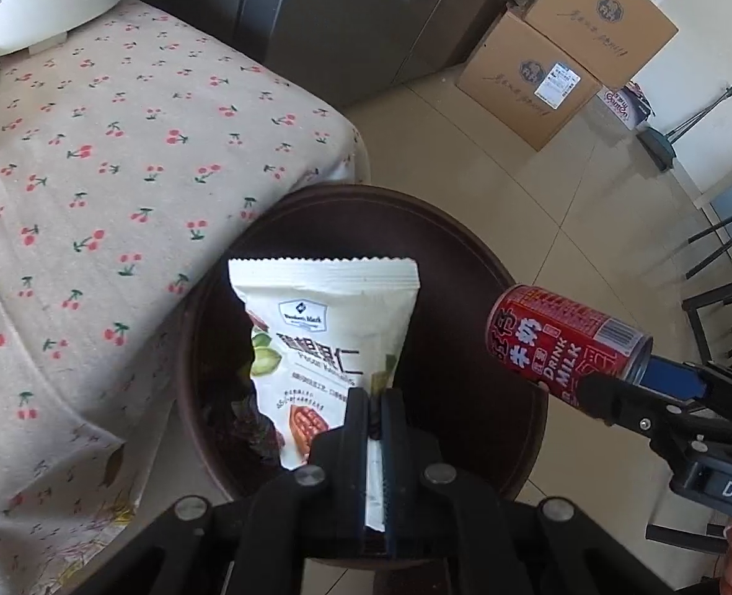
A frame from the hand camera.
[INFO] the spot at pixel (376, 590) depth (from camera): 0.389 m.
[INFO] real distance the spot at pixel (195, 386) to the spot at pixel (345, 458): 0.125 m.
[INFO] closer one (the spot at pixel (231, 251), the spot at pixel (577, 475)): The spot at pixel (231, 251).
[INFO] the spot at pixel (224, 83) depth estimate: 0.243 m.
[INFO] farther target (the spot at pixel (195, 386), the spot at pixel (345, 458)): The spot at pixel (195, 386).
